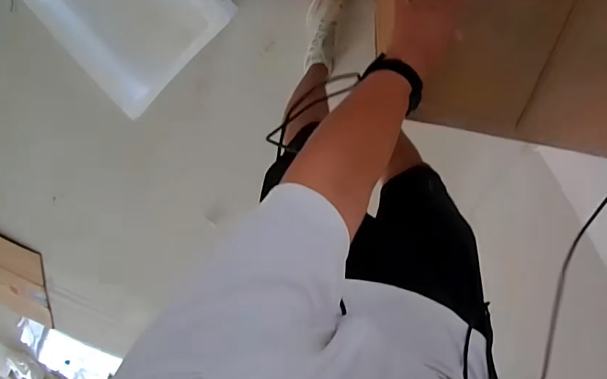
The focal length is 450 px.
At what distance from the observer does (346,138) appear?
0.38m

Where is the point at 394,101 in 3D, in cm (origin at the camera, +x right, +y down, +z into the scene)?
(8.9, -8.8, 43.6)

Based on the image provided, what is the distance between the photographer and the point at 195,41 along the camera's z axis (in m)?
1.20

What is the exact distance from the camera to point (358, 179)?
37.6cm

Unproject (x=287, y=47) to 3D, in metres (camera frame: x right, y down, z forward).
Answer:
(-0.060, -0.392, 1.216)

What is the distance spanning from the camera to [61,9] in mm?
1098

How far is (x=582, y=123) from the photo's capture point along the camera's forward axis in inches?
26.08

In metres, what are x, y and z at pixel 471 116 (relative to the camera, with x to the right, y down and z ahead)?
(0.265, -0.119, 0.671)

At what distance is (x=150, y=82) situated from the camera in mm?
1240

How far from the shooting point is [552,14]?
21.48 inches

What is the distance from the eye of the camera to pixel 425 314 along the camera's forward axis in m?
0.52

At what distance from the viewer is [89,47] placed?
1.14 meters
